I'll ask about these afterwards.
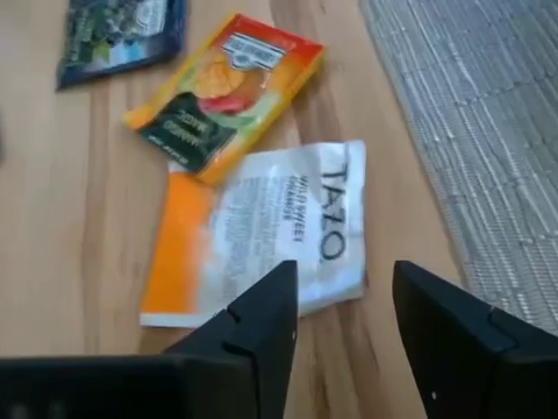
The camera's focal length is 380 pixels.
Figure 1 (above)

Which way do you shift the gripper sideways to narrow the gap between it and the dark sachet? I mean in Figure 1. left
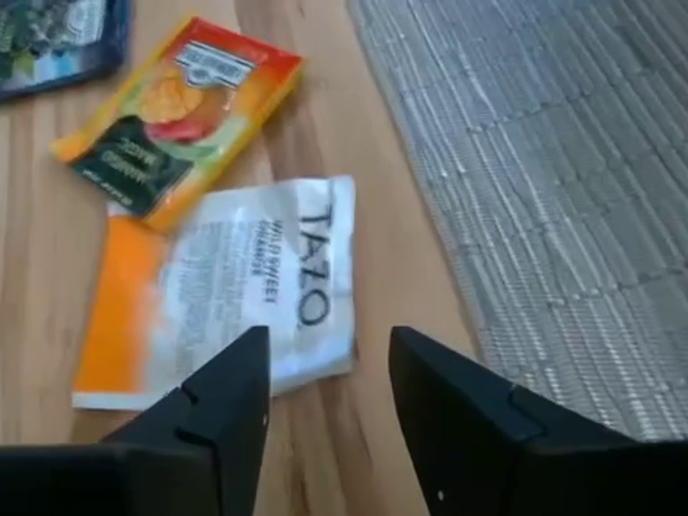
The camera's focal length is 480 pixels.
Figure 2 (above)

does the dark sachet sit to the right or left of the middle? left
